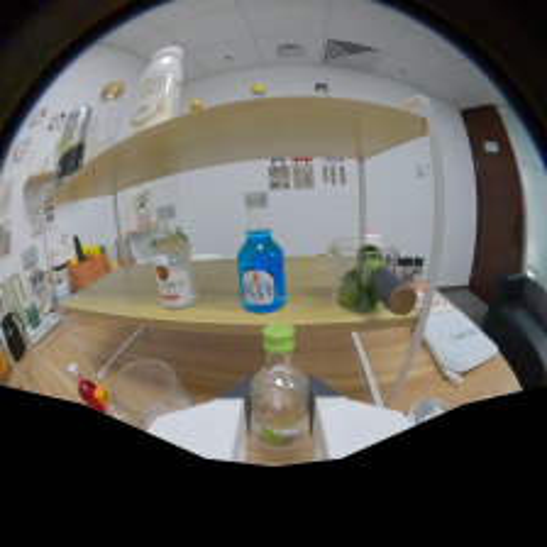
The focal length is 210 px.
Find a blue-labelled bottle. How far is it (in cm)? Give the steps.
Position in the image: (260, 262)
Opposite edges: (254, 193), (264, 310)
Span in pixels = sqrt((264 - 254)^2 + (310 - 193)^2) = 117 px
Actual span: about 9.5 cm
Depth = focal length * actual span / span in pixels = 210 * 9.5 / 117 = 17.1 cm
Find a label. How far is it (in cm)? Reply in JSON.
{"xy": [260, 286], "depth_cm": 16.9}
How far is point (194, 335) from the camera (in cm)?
41.2
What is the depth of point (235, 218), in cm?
194.5
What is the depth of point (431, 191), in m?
1.66
